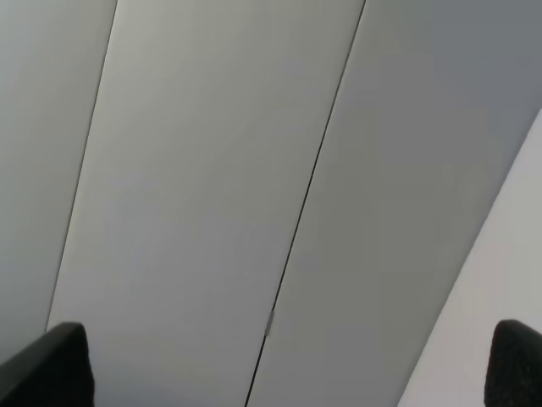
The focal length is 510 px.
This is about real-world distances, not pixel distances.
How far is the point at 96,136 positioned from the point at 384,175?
369 mm

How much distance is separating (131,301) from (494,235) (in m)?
0.498

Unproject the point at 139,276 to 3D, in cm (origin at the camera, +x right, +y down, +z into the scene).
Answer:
(-18.7, 10.1, 72.5)

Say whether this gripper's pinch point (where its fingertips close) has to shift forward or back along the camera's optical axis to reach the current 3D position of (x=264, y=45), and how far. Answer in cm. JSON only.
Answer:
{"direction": "forward", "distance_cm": 49.2}

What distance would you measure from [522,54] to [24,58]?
23.62 inches

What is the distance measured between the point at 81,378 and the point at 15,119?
0.663 m

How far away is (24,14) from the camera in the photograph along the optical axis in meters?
0.626

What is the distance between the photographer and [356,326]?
737 mm

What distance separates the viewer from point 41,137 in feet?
2.207

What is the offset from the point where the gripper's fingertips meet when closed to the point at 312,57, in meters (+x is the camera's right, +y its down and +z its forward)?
(0.045, -0.204, 0.494)

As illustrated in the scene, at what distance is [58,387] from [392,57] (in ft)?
1.940

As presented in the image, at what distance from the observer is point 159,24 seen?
61.2cm

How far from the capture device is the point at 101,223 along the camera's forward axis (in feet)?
2.299

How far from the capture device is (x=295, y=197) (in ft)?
2.206

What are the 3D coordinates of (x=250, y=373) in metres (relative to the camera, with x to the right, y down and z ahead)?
(-0.034, 0.250, 0.768)

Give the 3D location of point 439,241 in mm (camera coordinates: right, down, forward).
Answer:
(222, 49, 693)

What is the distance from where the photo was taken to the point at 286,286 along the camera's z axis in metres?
0.716

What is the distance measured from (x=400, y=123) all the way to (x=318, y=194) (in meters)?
0.134

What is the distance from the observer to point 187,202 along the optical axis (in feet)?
2.235

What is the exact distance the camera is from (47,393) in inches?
3.50

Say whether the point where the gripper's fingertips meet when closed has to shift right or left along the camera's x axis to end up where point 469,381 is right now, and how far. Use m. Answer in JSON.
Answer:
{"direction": "right", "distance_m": 0.037}

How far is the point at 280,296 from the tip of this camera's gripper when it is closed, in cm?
61.0
